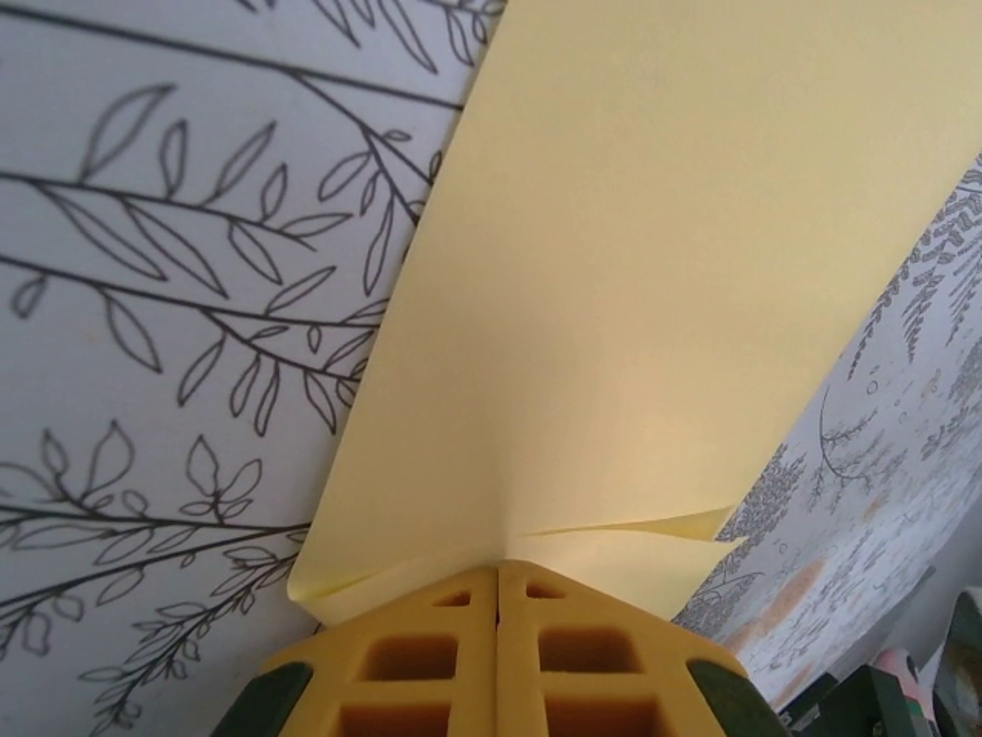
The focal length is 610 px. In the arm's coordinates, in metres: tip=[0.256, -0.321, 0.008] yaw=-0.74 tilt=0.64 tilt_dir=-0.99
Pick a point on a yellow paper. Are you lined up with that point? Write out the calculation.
Yellow paper: pixel (686, 188)
Going straight down, the gripper lands at: (495, 592)
Error right in the image: about 0.029 m
Error up in the image: about 0.057 m
Image right, in the arm's axes = (cos(yaw), sin(yaw)) = (cos(-0.74), sin(-0.74)) = (0.738, -0.674)
Image up, in the arm's axes = (-sin(yaw), cos(yaw)) = (0.674, 0.738)
Move = error right * image right + error up * image up = 0.029 * (0.738, -0.674) + 0.057 * (0.674, 0.738) = (0.060, 0.023) m
Goal = tip + move = (0.256, -0.321) + (0.060, 0.023) = (0.316, -0.298) m
Distance to move = sqrt(0.060^2 + 0.023^2) = 0.064 m
Lined up (within 0.02 m)? 0.064 >= 0.02, so no
